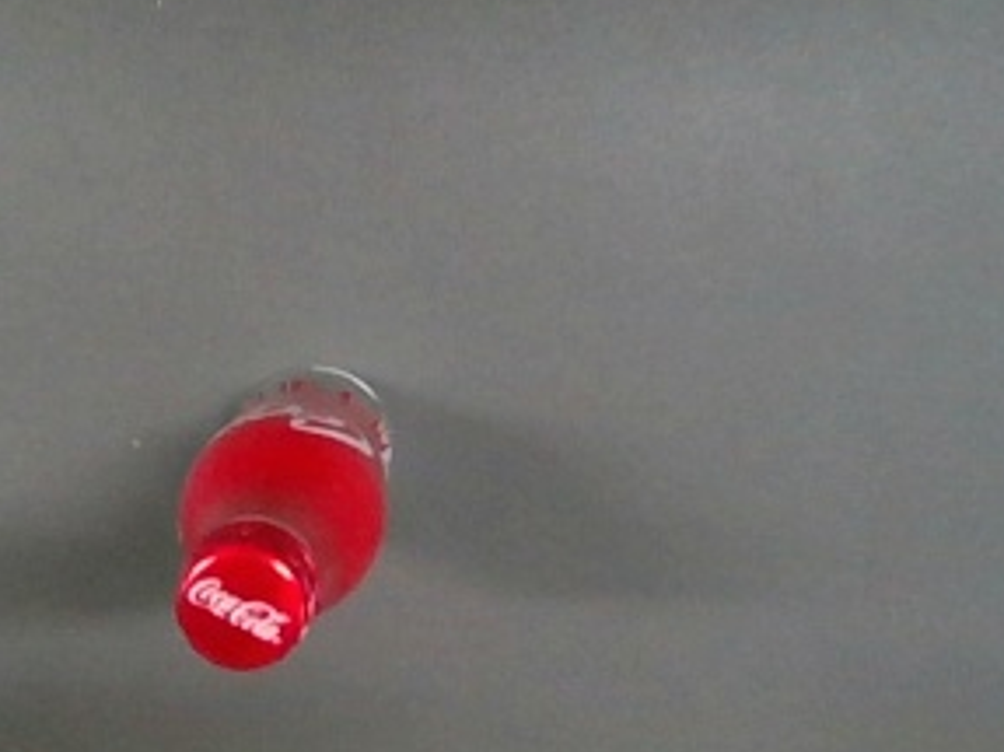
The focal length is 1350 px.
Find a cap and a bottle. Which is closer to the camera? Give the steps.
Cap: at (250, 582), depth: about 26.6 cm
Bottle: at (281, 505), depth: about 29.5 cm
Compare the depths: 26.6 < 29.5
Answer: cap
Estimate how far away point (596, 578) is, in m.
0.454
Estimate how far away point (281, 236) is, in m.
0.441
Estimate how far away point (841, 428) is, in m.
0.445
